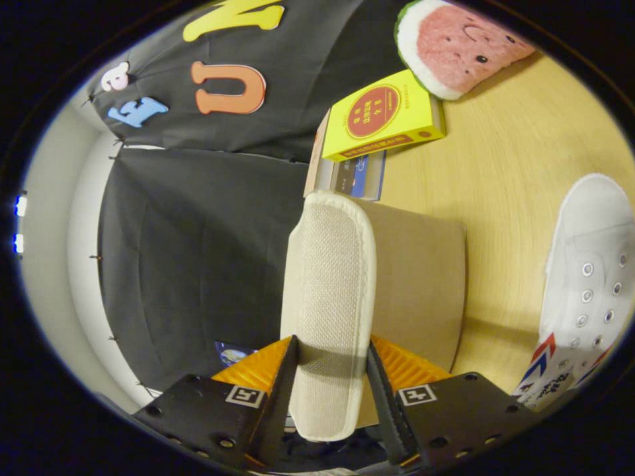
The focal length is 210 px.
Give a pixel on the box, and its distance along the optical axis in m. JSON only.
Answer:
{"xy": [419, 277], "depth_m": 0.151}

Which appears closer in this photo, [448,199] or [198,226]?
[448,199]

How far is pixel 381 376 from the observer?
0.256 ft

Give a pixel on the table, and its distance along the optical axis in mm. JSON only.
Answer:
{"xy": [503, 171], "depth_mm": 141}

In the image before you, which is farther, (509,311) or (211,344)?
(211,344)

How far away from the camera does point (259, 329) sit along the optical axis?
1030 millimetres

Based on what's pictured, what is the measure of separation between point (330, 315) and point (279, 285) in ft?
3.162

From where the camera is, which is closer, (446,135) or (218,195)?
(446,135)

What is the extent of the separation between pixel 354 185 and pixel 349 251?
343mm

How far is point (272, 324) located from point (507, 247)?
1126 mm

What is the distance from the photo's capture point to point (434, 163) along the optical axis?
25.4 cm

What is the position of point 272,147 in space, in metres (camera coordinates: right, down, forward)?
(-0.208, -0.463, 0.864)

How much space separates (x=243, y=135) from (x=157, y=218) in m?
0.665

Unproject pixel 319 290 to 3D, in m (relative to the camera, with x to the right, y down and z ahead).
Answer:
(0.001, 0.035, 0.122)

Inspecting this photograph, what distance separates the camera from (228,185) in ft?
3.067

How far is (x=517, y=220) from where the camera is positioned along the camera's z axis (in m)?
0.125

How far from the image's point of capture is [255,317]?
102.1 cm

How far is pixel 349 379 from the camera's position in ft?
0.341

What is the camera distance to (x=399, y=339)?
13.7cm
